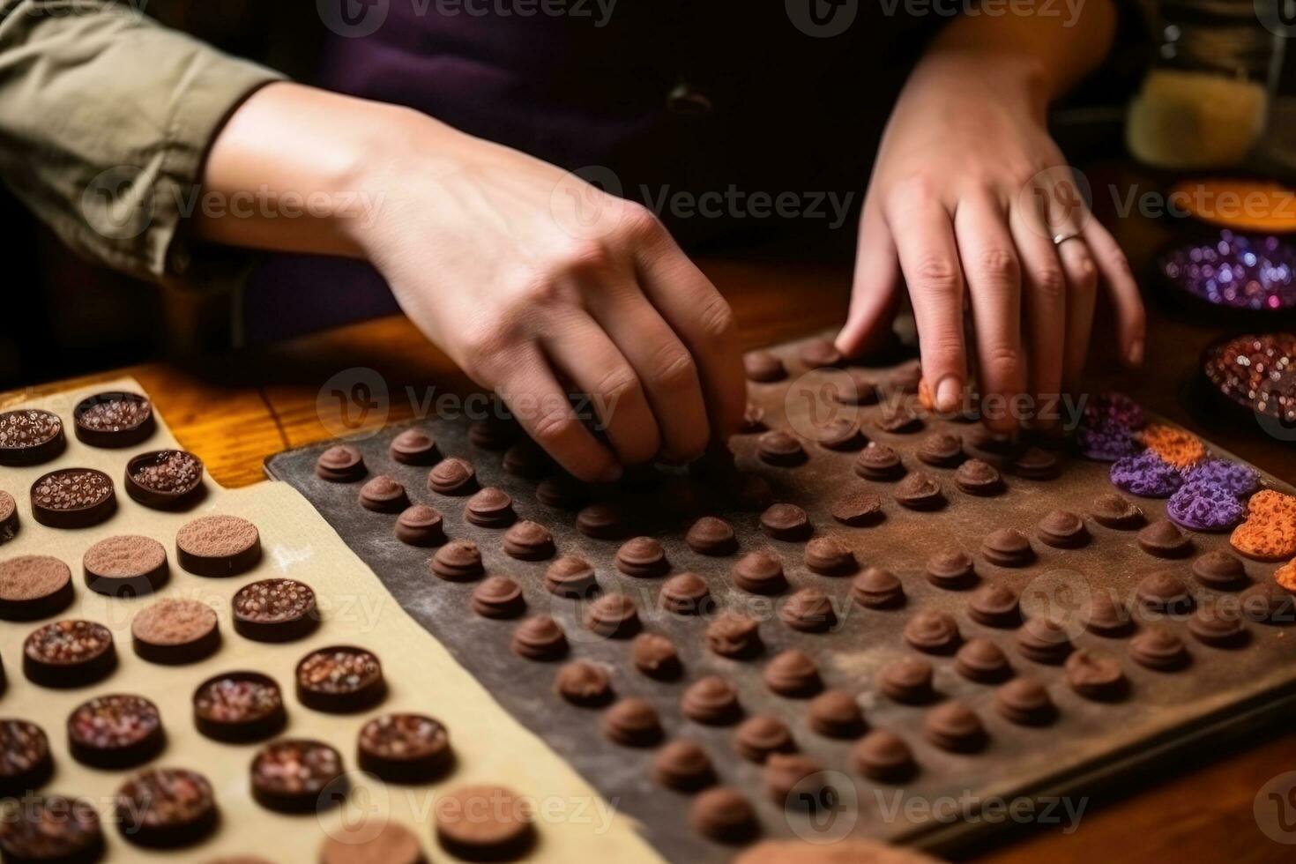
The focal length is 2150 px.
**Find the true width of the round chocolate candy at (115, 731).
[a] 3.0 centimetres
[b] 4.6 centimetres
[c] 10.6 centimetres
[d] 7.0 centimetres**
[a]

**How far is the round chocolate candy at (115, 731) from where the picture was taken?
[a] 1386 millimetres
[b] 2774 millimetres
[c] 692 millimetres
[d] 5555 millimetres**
[c]

